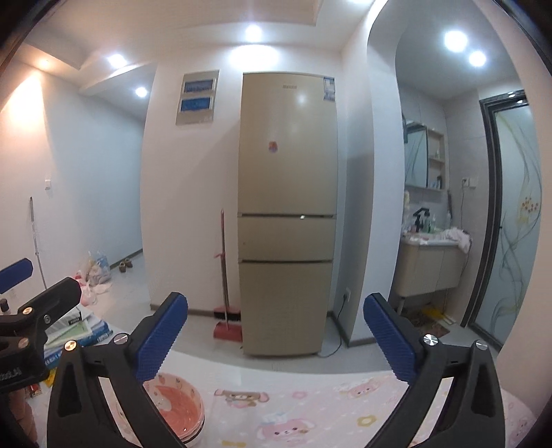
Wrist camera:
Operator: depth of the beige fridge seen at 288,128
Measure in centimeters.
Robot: 99.1 centimeters
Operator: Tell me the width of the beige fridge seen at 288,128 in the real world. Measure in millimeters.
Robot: 503 millimeters
